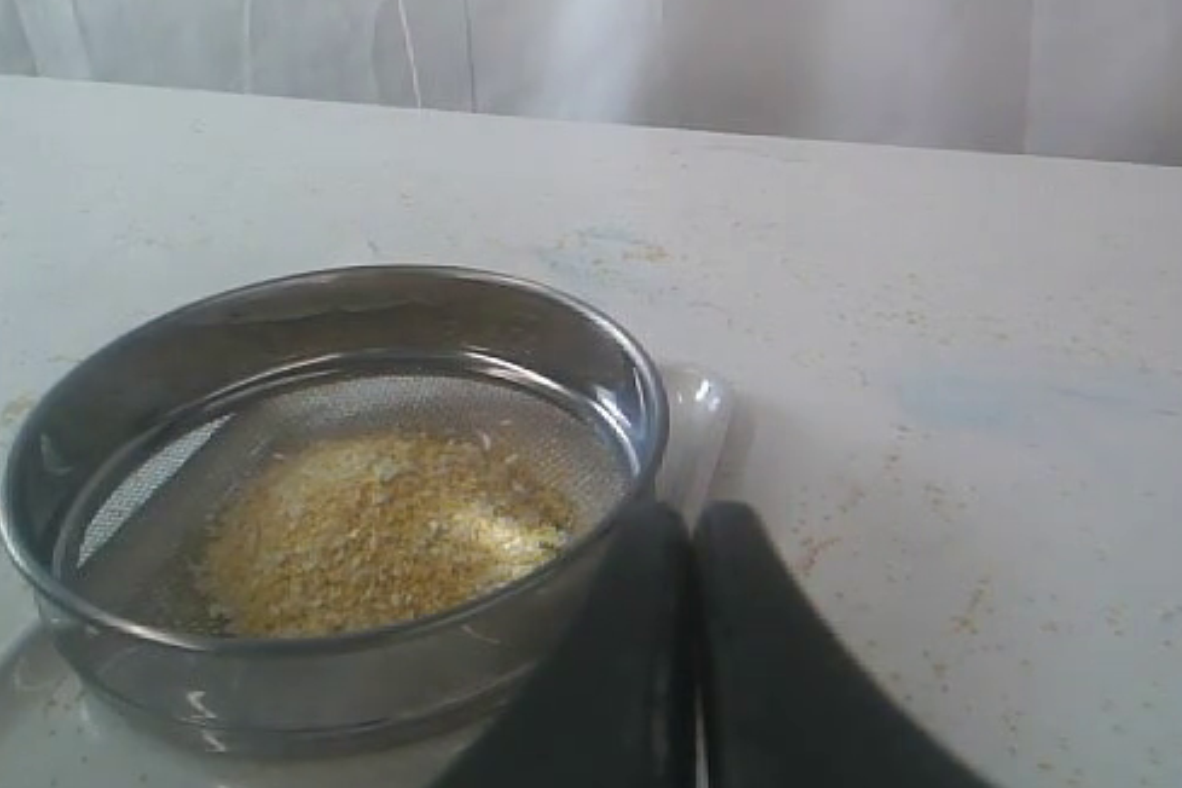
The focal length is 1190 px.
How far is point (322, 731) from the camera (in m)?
0.32
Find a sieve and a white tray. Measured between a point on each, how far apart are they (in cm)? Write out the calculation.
Sieve: at (124, 467), depth ≈ 42.7 cm
White tray: at (27, 781), depth ≈ 32.8 cm
Offset in the image plane ≈ 7.3 cm
Depth offset = 42.7 − 32.8 = 9.9 cm
Distance = √(offset in the image plane² + depth offset²) = √(7.3² + 9.9²) = 12.3 cm
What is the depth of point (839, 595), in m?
0.39
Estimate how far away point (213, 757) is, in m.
0.33
